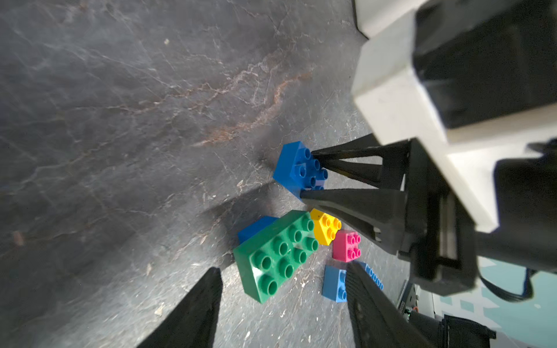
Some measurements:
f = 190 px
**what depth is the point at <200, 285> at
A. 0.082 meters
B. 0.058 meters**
A

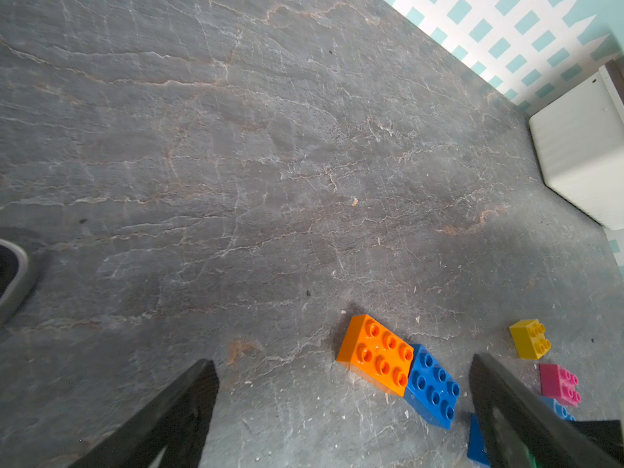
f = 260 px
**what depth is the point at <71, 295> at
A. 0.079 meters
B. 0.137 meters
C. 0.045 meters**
B

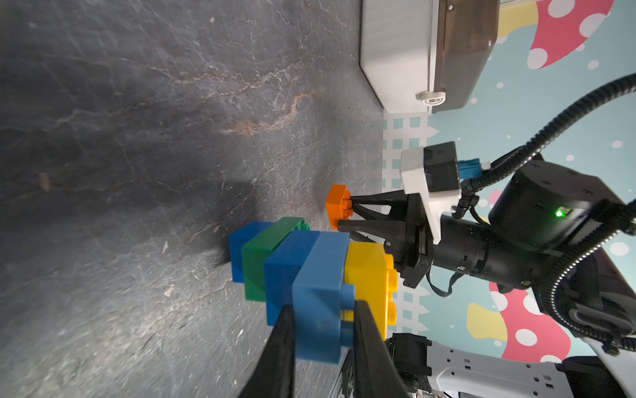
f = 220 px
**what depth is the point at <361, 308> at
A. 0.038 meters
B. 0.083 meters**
B

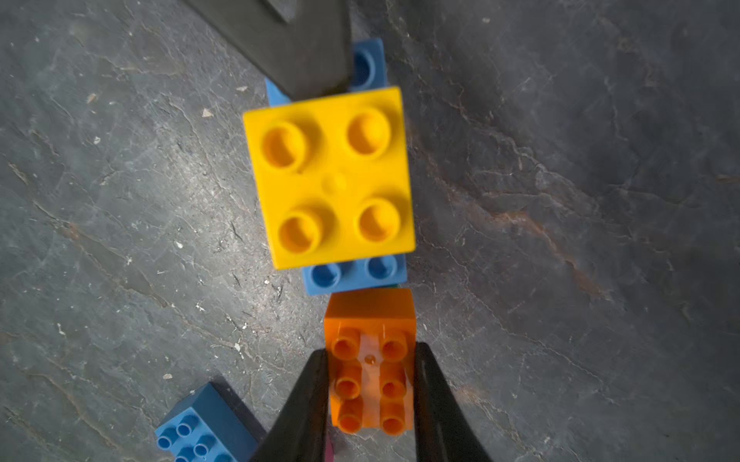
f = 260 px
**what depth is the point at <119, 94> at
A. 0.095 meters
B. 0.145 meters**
B

